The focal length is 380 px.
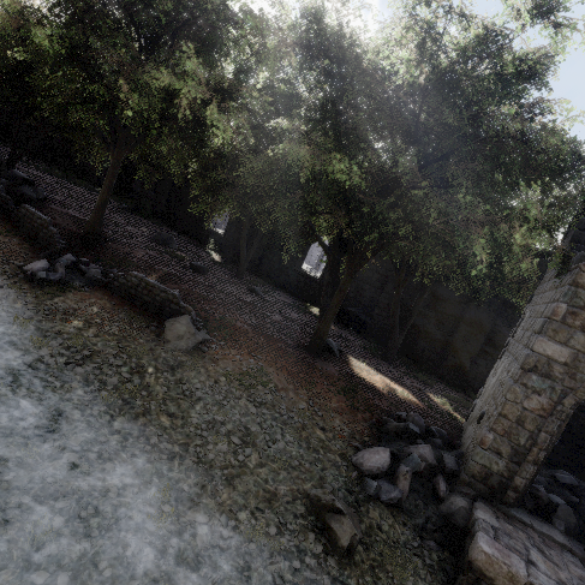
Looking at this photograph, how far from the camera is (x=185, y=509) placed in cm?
665

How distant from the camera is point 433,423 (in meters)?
12.8

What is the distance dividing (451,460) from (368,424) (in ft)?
7.57

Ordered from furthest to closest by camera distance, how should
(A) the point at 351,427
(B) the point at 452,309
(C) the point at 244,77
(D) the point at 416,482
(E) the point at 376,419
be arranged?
(B) the point at 452,309
(C) the point at 244,77
(E) the point at 376,419
(A) the point at 351,427
(D) the point at 416,482

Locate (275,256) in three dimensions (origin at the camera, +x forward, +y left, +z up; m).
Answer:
(26.91, 1.21, 2.45)

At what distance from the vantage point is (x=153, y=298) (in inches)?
475

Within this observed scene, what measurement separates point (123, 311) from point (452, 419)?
12.1 meters

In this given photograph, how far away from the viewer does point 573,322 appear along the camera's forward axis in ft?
27.8

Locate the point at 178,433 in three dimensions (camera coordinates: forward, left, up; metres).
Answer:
(8.15, 2.47, -3.04)

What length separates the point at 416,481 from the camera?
9185 millimetres

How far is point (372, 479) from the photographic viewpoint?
9112 mm

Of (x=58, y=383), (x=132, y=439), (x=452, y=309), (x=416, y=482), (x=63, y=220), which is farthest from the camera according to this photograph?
(x=452, y=309)

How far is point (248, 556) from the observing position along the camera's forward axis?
6.32 meters

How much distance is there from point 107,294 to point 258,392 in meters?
5.90

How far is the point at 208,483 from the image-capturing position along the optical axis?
7311 mm

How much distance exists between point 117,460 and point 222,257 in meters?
20.3

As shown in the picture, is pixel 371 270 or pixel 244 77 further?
pixel 371 270

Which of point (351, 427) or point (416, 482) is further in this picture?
point (351, 427)

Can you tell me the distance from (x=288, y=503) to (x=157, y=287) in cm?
749

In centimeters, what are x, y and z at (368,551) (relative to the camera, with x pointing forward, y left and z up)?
(730, -145, -503)

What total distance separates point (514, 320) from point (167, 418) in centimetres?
1961

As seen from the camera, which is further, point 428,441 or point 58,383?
point 428,441

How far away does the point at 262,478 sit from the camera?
7903 millimetres
